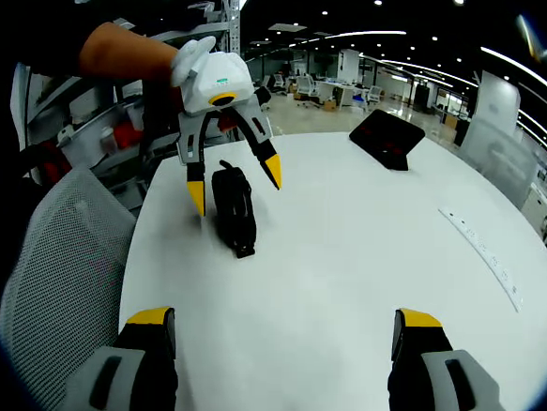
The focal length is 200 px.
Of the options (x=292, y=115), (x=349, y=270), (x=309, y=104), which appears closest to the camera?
(x=349, y=270)

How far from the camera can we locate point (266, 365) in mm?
140

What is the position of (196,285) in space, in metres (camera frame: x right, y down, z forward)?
(-0.094, 0.095, 0.212)

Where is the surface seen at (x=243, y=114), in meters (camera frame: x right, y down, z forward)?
(-0.038, -0.110, 0.223)

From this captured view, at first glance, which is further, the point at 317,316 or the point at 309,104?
the point at 309,104

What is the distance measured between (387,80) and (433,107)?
1687mm

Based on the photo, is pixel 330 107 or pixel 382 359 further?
pixel 330 107

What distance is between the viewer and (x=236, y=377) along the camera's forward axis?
13.0 cm

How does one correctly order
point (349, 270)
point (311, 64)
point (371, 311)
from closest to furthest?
1. point (371, 311)
2. point (349, 270)
3. point (311, 64)

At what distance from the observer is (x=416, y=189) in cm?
35.2

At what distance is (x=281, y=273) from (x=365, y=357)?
0.138 metres

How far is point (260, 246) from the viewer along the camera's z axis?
0.851 feet

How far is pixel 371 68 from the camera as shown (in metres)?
4.574

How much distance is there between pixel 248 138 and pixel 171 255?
0.627 ft

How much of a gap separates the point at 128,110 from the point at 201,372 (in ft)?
4.483

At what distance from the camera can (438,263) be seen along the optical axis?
0.669ft

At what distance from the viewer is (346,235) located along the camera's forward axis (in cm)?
26.4

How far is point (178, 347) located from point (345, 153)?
20.90 inches

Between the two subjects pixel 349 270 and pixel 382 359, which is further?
pixel 349 270

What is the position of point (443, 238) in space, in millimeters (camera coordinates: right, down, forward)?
(279, 52, 236)

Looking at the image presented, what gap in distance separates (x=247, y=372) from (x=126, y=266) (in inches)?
8.92

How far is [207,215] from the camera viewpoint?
0.315 metres

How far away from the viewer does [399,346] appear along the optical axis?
6.4 centimetres
